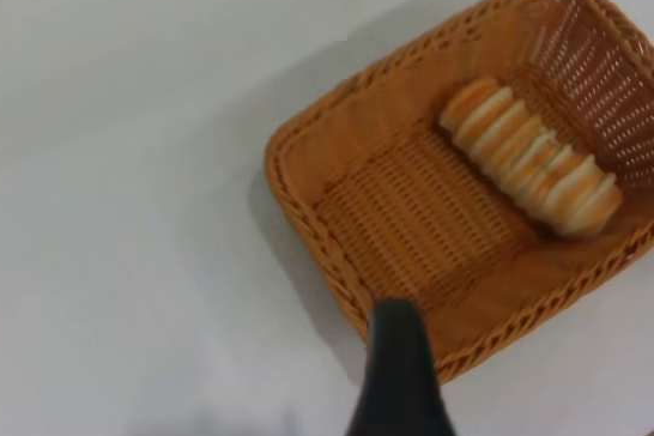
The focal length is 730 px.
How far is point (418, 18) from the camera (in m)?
0.65
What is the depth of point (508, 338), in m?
0.48
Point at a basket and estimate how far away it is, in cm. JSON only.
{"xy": [397, 217], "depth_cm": 58.2}
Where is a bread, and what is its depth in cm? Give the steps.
Pixel: (556, 183)
Edges: (454, 97), (605, 222)
Apparent size = sqrt((605 - 454)^2 + (222 - 97)^2) = 196 px
Real size ≈ 14.6 cm
Distance = focal length * real size / apparent size = 730 * 14.6 / 196 = 54.4 cm
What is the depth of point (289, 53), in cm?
63.7
